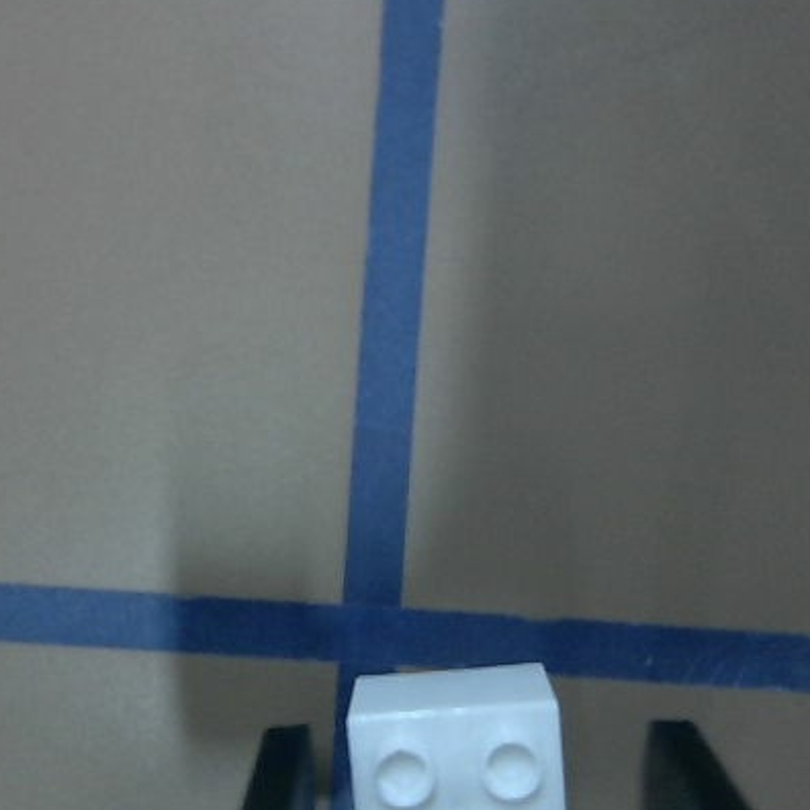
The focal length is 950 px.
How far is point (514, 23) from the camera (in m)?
0.160
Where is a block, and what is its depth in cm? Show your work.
Location: (455, 751)
Endpoints: (355, 800), (563, 783)
Size in the image = sqrt((563 - 355)^2 + (800 - 783)^2) = 209 px
Actual size ≈ 3.2 cm
Depth = focal length * actual size / size in the image = 950 * 3.2 / 209 = 14.5 cm
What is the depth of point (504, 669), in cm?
15.8
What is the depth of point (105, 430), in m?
0.164
